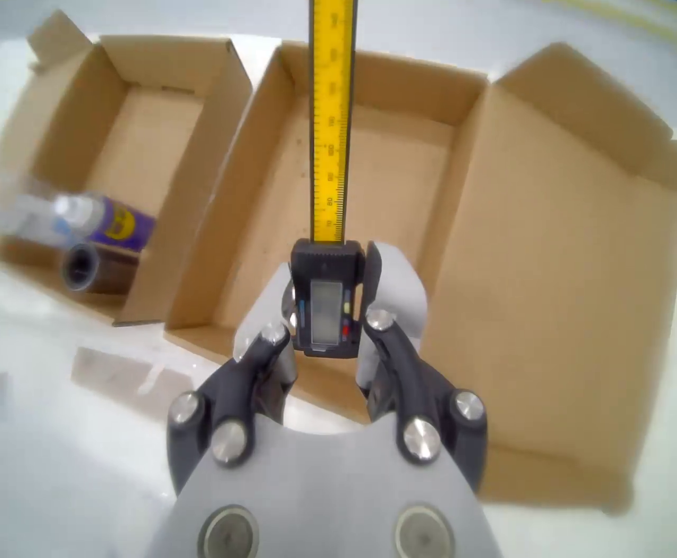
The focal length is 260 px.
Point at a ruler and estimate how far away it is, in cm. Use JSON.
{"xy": [332, 18], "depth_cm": 7.7}
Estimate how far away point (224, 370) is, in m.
0.08
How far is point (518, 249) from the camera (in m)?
0.21
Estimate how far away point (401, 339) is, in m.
0.08
